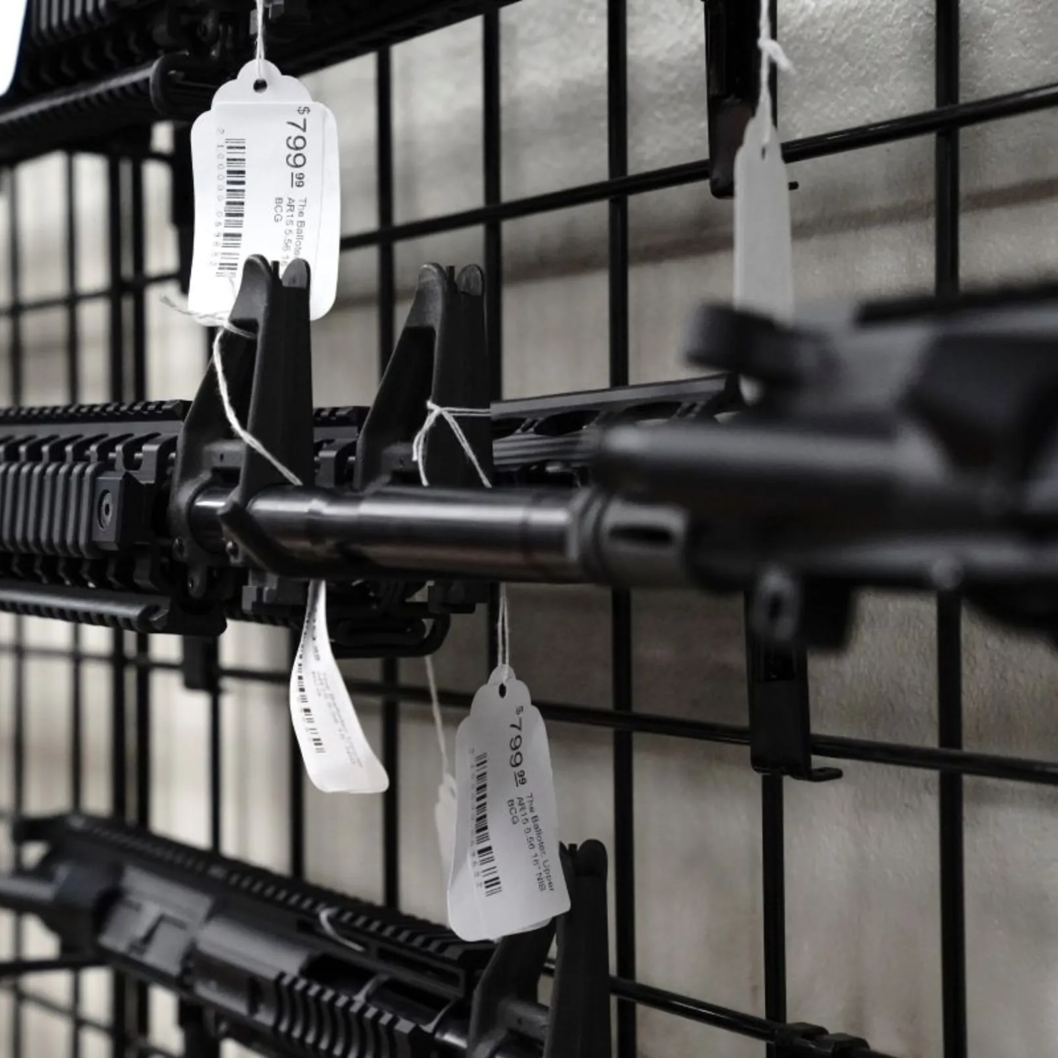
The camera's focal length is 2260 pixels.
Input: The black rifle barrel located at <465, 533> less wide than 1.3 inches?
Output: yes
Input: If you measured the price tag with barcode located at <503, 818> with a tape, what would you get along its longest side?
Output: about 3.1 inches
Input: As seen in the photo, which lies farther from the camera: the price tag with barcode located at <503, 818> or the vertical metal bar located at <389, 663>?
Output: the vertical metal bar
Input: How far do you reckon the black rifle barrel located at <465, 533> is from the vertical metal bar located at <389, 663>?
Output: about 13.7 inches
